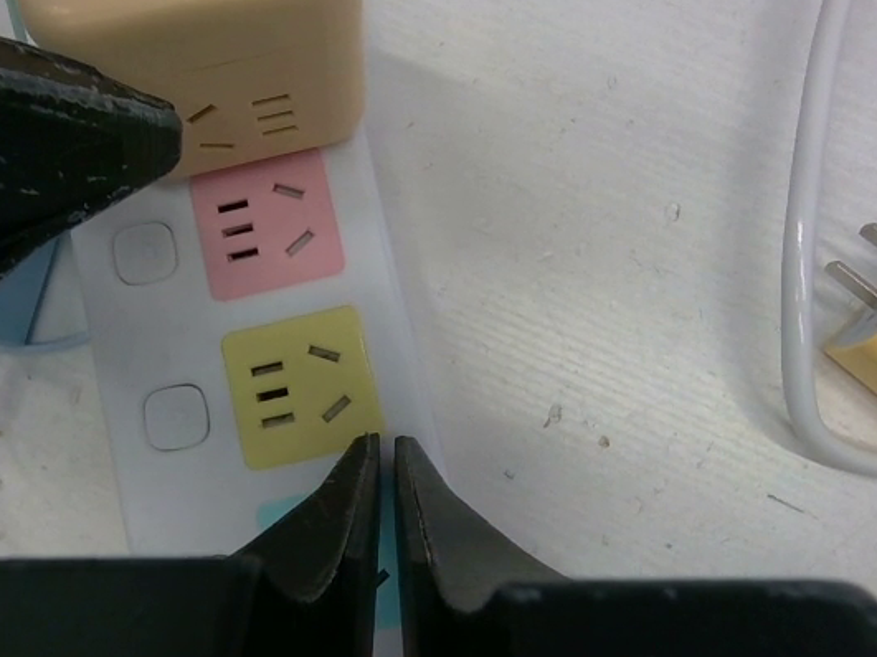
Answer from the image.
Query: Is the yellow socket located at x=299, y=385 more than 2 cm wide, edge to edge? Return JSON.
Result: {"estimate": true}
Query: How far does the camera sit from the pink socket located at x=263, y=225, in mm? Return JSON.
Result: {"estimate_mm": 156}
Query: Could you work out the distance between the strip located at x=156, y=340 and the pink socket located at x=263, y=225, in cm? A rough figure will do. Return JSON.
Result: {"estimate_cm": 4}
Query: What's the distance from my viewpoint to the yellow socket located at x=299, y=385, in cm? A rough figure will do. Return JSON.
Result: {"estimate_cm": 15}
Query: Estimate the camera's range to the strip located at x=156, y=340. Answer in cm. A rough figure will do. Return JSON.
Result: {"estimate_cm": 16}
